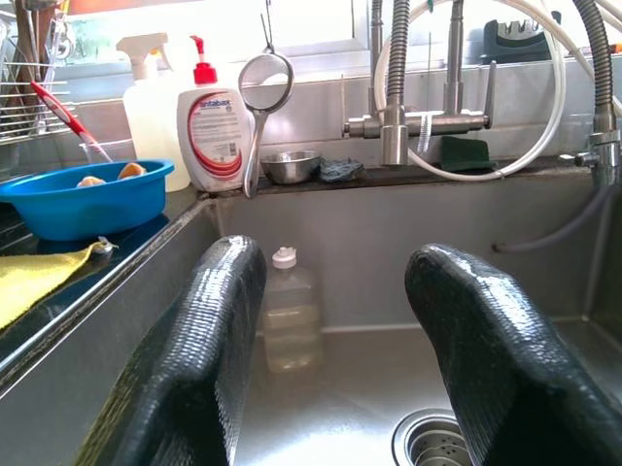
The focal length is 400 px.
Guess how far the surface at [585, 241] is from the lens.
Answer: approx. 20.4 inches
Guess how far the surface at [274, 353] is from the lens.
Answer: approx. 20.2 inches
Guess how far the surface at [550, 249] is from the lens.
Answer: approx. 20.7 inches
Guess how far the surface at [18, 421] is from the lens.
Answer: approx. 7.7 inches
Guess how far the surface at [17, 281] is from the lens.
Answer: approx. 11.3 inches
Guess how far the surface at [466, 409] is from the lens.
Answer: approx. 2.9 inches
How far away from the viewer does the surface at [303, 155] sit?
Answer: approx. 21.7 inches
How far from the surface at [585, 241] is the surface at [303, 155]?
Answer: approx. 15.7 inches
